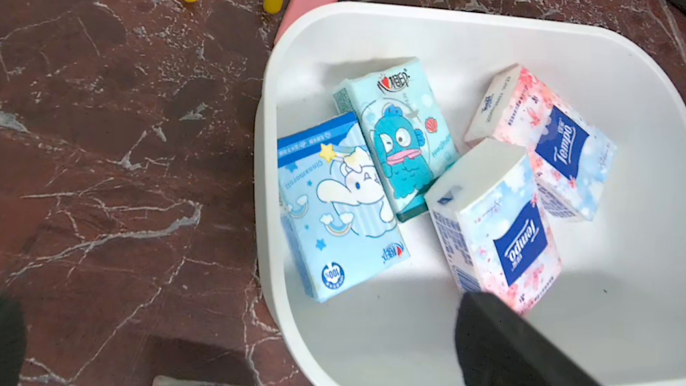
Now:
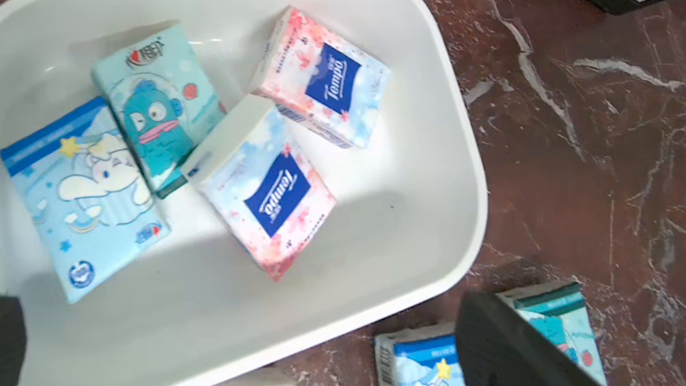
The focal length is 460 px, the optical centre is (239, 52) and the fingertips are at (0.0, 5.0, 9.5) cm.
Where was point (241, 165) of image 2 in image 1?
[497, 204]
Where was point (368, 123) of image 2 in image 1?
[595, 195]
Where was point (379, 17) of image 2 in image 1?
[613, 90]
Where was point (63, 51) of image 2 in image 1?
[311, 68]
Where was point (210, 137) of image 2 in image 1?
[451, 172]
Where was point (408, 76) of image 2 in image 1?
[637, 156]
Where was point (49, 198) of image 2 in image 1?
[309, 196]
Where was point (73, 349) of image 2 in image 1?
[324, 346]
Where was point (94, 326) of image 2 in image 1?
[345, 329]
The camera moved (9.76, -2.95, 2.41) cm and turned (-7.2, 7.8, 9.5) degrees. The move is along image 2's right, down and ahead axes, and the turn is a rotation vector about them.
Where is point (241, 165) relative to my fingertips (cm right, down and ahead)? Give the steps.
Same point in image 1: (497, 204)
Lens distortion: small
Without the rotation = (497, 204) rotated by (7.2, -7.8, -9.5) degrees = (429, 100)
Disparity in x = 429 − 241 = 188 px
Pixels from centre = 429 − 239 = 190 px
Depth = (focal length × move right − pixels from centre × move ahead) ÷ disparity = (460 × 9.76 − 190 × 2.41) ÷ 188 = (4489.6 − 457.9) ÷ 188 = 4031.7 ÷ 188 = 21.4 cm
Right of the camera ≈ 0.1 cm
Down from the camera ≈ 4.9 cm
Offset = (right, down, depth) − fingertips = (0.1, 4.9, 21.4) − (0.0, 5.0, 9.5) = (0.1, -0.1, 11.9) cm
Between the fingers? no
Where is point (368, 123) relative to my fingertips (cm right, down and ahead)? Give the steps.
Same point in image 1: (595, 195)
Lens distortion: small
Without the rotation = (595, 195) rotated by (7.2, -7.8, -9.5) degrees = (510, 76)
Disparity in x = 510 − 368 = 142 px
Pixels from centre = 510 − 239 = 271 px
Depth = (focal length × move right − pixels from centre × move ahead) ÷ disparity = (460 × 9.76 − 271 × 2.41) ÷ 142 = (4489.6 − 653.11) ÷ 142 = 3836.49 ÷ 142 = 27.0 cm
Right of the camera ≈ 7.6 cm
Down from the camera ≈ 3.9 cm
Offset = (right, down, depth) − fingertips = (7.6, 3.9, 27.0) − (0.0, 5.0, 9.5) = (7.6, -1.1, 17.5) cm
Between the fingers? no
